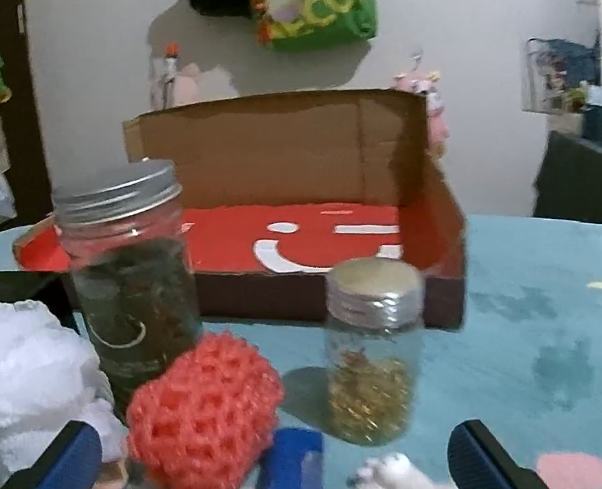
**Depth check: which is nearer the camera, the spot at pixel (357,333) or the spot at pixel (468,395)?**
Should be the spot at pixel (357,333).

**Depth check: which is nearer the camera, the spot at pixel (570,134) or the spot at pixel (319,485)?**
Should be the spot at pixel (319,485).

**Depth check: which is nearer the camera, the spot at pixel (214,120) or the spot at pixel (104,258)?**
Should be the spot at pixel (104,258).

**What's the depth of the spot at pixel (38,355) in this frame? A rough figure will do.**
0.14m from the camera.

